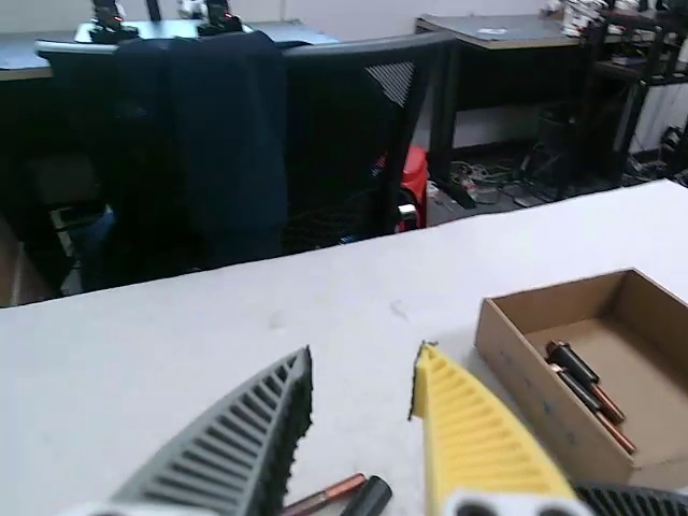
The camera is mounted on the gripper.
viewer distance to the loose black sleeve at (373, 496) (centimeters):
32.9
pixel (535, 152) depth estimate (centimeters):
246.8
foreground pick, the white table at (160, 344) vs pixel (261, 432):
pixel (261, 432)
pixel (135, 144) distance from lens (centimeters):
73.2
farther one between pixel (663, 321) and pixel (621, 70):
pixel (621, 70)
